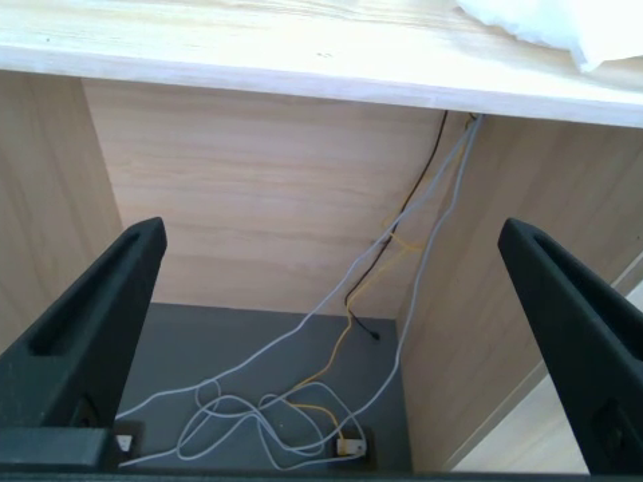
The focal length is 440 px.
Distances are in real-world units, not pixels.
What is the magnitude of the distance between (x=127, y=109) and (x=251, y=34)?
629 mm

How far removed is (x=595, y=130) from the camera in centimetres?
54.4

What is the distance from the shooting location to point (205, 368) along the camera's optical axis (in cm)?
114.7

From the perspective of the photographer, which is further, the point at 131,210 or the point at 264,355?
the point at 264,355

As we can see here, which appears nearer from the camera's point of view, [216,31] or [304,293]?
[216,31]

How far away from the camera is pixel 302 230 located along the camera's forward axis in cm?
107.5

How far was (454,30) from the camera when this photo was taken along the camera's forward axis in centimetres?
38.8

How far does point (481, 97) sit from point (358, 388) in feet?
3.228

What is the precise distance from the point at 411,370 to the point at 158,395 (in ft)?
2.061

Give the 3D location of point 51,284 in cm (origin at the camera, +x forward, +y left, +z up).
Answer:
(76.5, 47.3, -7.6)

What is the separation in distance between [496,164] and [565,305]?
0.722 m

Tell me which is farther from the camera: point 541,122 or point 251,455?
point 251,455

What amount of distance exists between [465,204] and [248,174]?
447mm

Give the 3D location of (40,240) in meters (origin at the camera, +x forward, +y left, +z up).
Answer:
(0.722, 0.464, 0.001)

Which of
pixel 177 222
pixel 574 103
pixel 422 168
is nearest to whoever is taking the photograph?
pixel 574 103

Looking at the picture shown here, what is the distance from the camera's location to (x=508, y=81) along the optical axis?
0.308 metres

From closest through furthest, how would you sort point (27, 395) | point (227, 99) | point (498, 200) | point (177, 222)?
point (27, 395), point (498, 200), point (227, 99), point (177, 222)

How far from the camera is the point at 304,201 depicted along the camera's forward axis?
1011 mm

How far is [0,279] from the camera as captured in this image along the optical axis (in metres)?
0.620

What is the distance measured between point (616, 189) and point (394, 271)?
2.244 ft

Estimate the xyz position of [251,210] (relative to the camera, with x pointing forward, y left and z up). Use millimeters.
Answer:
(1032, 164, 69)

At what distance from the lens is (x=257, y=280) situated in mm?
1202

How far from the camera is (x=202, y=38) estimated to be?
30.6cm
